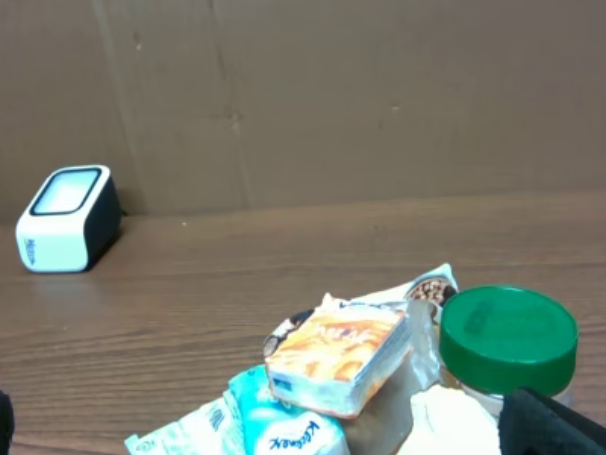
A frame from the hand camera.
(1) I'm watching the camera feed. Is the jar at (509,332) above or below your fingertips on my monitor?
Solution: Above
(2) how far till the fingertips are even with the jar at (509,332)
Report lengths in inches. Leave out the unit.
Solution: 5.1
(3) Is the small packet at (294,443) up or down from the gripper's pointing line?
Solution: down
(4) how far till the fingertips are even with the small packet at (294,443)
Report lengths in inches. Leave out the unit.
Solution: 3.9
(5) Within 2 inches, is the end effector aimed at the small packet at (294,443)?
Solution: Nope
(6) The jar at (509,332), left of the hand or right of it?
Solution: right
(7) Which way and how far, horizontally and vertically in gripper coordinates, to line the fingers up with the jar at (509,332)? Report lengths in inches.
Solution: right by 4.8, down by 3.1
